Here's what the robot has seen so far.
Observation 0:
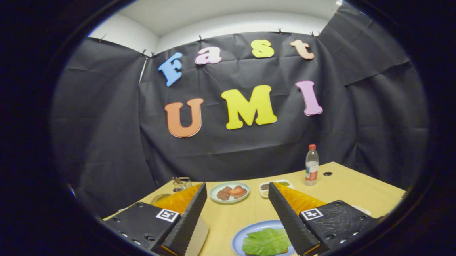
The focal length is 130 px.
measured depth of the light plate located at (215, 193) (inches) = 22.2
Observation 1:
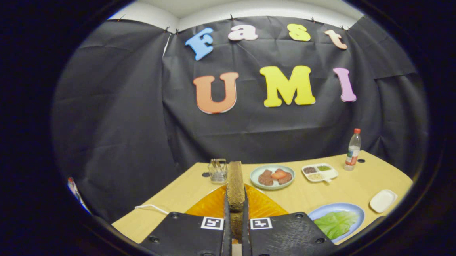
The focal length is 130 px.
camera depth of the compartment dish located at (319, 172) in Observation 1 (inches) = 17.2
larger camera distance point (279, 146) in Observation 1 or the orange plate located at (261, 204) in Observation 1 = point (279, 146) in Observation 1
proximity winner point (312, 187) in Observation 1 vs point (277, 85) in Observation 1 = point (312, 187) in Observation 1
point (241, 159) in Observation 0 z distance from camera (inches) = 32.9
